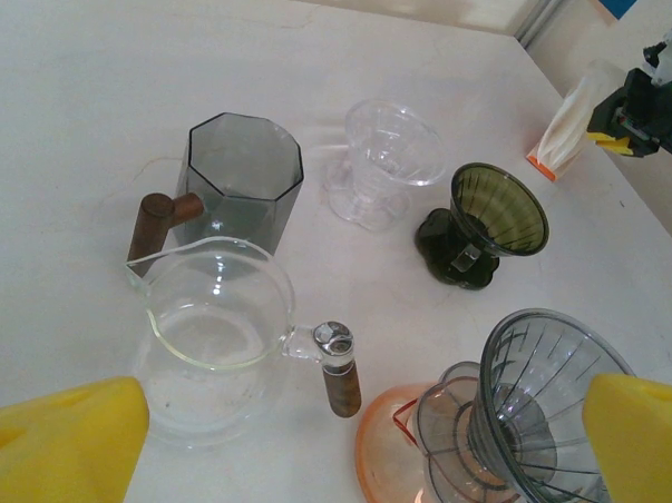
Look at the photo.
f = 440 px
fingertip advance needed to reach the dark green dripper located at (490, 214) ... 35.0 centimetres.
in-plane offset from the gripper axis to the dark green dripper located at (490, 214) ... Right: 13.4 centimetres and down: 10.5 centimetres.
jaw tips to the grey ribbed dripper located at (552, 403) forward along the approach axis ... 11.3 centimetres.
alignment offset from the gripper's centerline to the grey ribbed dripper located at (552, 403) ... Right: 10.8 centimetres and down: 12.1 centimetres.
